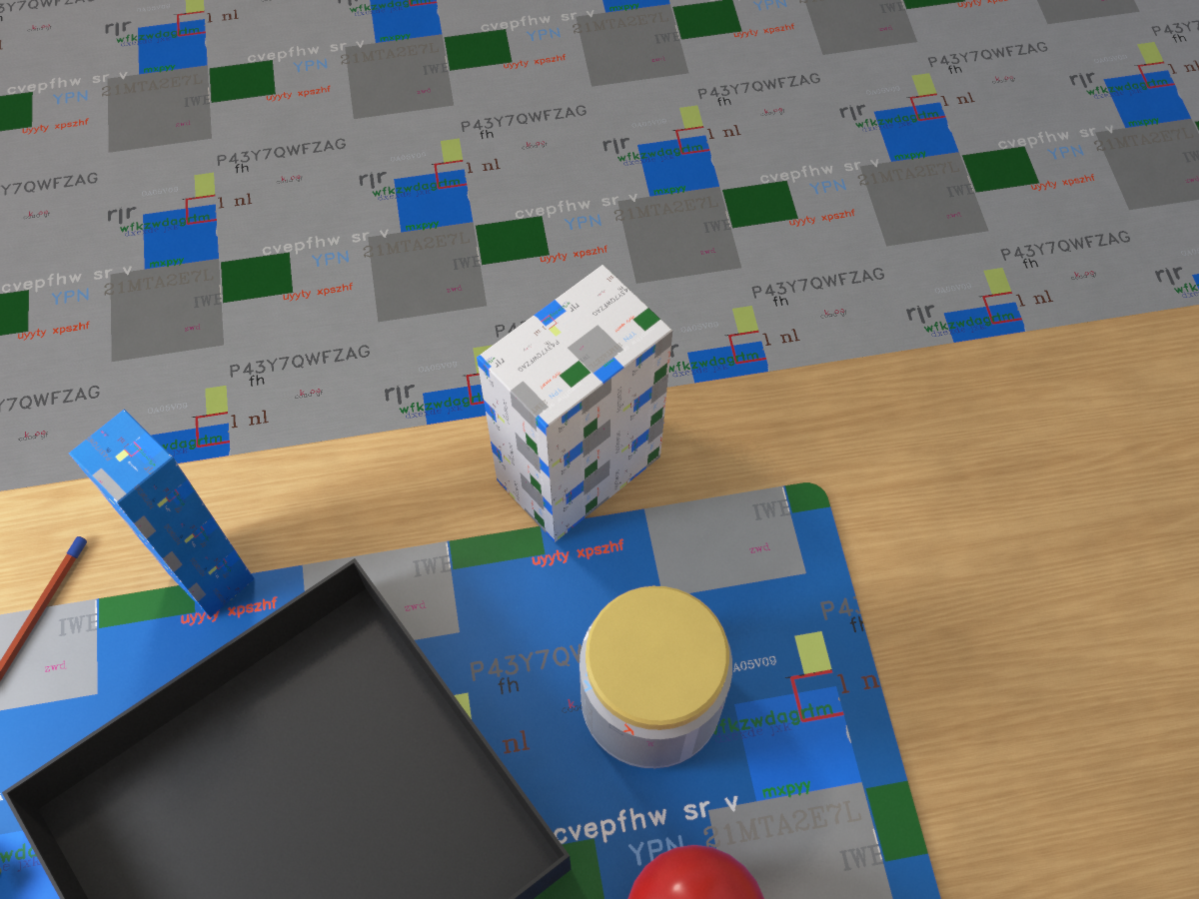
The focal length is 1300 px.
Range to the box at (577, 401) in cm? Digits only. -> 72.8
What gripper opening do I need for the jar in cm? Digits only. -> 8.5
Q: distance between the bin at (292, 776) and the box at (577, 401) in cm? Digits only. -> 29.6
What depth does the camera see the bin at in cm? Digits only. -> 79.9
